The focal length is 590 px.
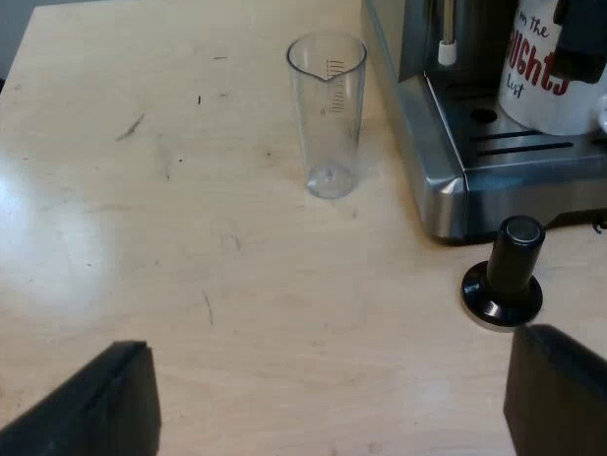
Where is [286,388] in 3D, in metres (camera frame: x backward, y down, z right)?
(-0.352, 0.095, -0.010)

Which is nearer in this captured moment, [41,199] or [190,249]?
[190,249]

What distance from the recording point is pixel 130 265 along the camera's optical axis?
1.382 ft

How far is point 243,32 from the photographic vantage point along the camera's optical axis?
0.622 meters

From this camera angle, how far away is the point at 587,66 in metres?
0.238

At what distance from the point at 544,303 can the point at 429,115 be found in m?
0.153

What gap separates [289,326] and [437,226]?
0.121 m

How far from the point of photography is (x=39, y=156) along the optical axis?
506mm

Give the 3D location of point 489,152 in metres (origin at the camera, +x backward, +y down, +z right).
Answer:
(-0.399, -0.050, 0.124)

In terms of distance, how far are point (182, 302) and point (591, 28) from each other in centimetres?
28.2

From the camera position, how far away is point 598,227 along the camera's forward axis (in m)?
0.425

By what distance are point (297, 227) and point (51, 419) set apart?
1.167ft

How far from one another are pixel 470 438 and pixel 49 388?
0.811 ft

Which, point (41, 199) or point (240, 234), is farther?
point (41, 199)

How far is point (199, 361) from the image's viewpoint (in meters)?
0.367

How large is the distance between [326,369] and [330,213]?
5.14 inches

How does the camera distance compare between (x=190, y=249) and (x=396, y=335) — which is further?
(x=190, y=249)

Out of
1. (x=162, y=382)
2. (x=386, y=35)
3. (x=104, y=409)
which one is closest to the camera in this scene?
(x=104, y=409)

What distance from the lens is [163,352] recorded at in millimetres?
373

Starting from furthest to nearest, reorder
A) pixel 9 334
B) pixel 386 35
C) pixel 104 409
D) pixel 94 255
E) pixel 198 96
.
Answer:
pixel 198 96, pixel 386 35, pixel 94 255, pixel 9 334, pixel 104 409

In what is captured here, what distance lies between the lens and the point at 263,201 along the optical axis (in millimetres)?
458

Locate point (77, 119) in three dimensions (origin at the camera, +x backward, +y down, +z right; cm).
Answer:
(-53.6, -9.5, -19.9)

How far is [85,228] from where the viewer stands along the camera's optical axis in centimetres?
44.8
